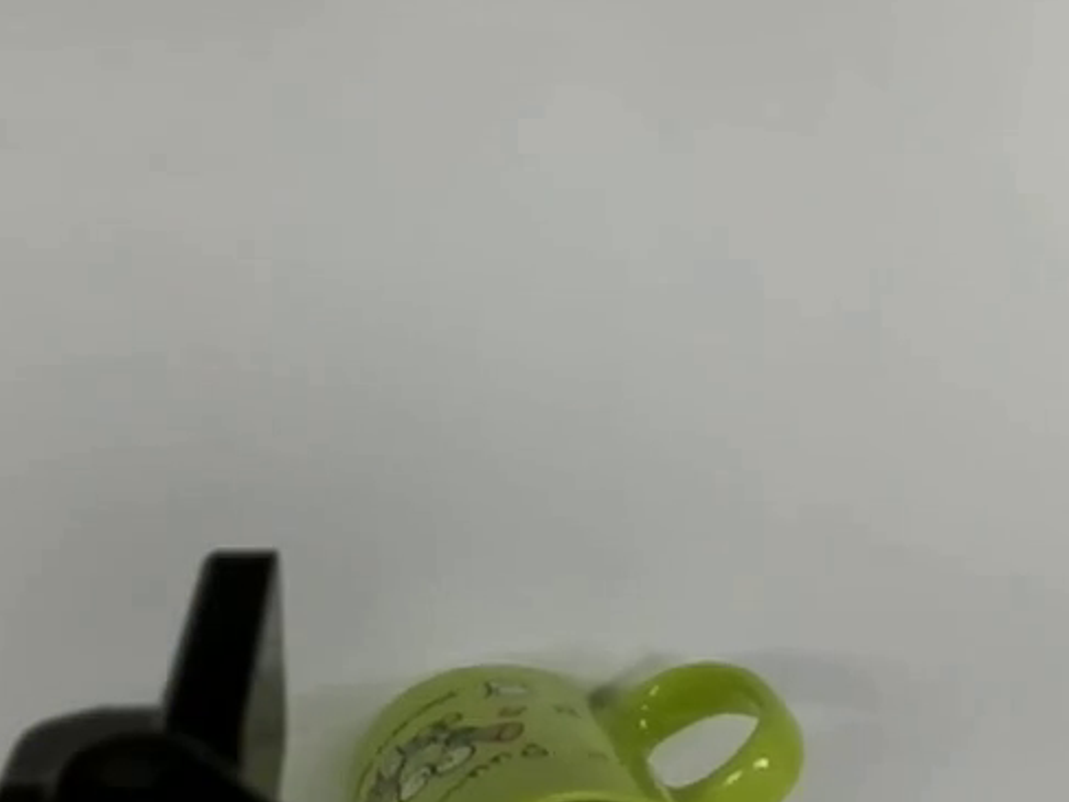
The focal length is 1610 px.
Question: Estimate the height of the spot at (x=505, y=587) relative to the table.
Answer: 0.00 m

